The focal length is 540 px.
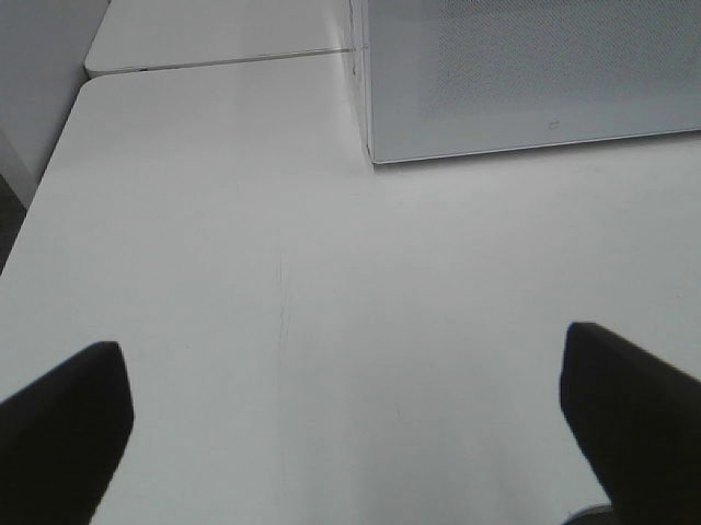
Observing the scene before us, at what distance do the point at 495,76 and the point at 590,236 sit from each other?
156 millimetres

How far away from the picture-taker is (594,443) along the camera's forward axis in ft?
0.362

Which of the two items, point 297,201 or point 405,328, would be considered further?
point 297,201

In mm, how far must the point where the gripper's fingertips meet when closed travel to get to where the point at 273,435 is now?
272

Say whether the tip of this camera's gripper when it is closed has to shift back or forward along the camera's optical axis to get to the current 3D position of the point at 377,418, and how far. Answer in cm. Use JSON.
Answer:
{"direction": "forward", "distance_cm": 24.9}

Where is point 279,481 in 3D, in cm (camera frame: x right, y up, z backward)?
(-4.4, -15.6, -34.8)

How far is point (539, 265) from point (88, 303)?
37.0 cm

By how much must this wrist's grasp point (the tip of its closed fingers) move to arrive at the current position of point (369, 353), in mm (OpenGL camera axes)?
(16, -54, -281)

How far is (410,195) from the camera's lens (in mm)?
502

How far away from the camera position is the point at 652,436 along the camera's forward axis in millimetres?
91

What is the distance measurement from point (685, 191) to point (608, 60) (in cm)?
14.0

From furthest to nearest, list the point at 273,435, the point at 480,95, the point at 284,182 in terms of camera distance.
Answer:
the point at 284,182
the point at 480,95
the point at 273,435

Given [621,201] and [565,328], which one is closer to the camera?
[565,328]

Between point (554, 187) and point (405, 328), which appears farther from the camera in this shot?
point (554, 187)

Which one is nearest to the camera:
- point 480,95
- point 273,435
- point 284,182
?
point 273,435

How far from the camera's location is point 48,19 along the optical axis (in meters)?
0.619

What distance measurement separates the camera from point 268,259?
1.527 ft

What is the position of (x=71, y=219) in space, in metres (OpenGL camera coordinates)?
(-0.260, 0.018, -0.513)

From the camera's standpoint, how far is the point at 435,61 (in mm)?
431

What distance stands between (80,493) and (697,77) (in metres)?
0.533

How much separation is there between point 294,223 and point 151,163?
7.01 inches

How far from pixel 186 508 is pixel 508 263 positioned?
29.5cm

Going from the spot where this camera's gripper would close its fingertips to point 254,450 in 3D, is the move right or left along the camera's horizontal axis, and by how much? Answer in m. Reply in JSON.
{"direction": "left", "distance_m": 0.062}

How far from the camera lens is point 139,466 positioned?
0.361m

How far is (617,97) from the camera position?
473 millimetres

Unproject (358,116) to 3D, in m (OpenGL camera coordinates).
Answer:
(0.011, 0.130, -0.575)

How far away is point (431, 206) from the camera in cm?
49.2
